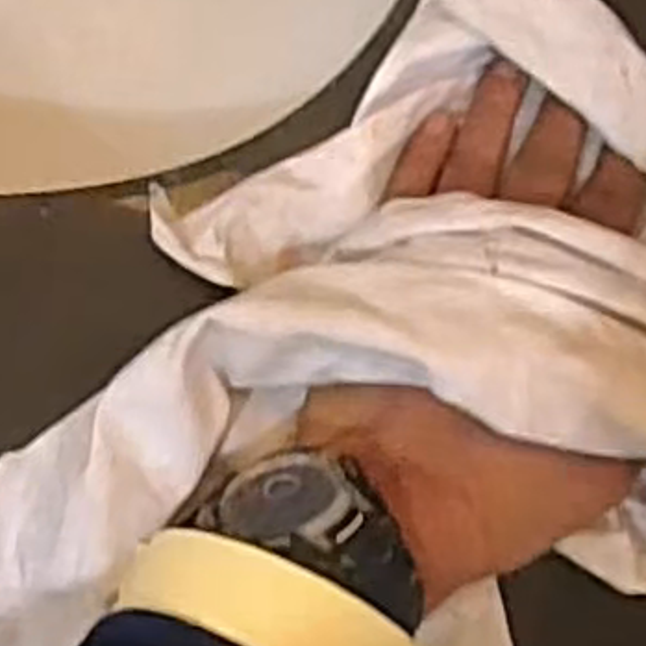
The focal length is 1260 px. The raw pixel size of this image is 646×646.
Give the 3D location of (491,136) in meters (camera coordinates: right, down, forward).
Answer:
(0.058, -0.065, 0.436)

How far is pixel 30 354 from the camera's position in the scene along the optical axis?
65.0cm

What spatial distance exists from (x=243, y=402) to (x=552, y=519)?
105 mm

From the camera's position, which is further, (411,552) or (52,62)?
(52,62)

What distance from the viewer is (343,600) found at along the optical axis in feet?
1.122

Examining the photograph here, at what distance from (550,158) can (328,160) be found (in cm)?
7.6

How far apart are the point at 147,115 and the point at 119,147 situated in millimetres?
24

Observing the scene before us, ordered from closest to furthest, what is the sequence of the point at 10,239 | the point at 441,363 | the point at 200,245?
the point at 441,363
the point at 200,245
the point at 10,239

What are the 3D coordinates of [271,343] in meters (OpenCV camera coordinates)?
(-0.015, 0.006, 0.375)

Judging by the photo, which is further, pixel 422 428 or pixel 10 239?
pixel 10 239

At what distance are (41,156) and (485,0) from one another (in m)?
0.288

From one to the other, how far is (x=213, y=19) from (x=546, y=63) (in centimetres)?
27.6

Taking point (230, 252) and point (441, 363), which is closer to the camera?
point (441, 363)

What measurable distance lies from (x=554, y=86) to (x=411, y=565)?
6.63 inches

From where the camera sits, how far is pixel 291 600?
33.7cm

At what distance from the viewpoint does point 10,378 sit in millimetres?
648

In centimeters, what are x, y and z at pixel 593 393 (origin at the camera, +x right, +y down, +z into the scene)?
(7.7, 2.0, 36.9)

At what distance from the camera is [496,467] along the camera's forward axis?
1.283ft

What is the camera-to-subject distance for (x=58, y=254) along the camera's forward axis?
64.6 cm

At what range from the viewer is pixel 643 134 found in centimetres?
42.5

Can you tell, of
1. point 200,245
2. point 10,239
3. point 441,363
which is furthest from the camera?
point 10,239

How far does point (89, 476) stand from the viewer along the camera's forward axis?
0.386m

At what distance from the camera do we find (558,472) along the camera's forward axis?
1.304 feet
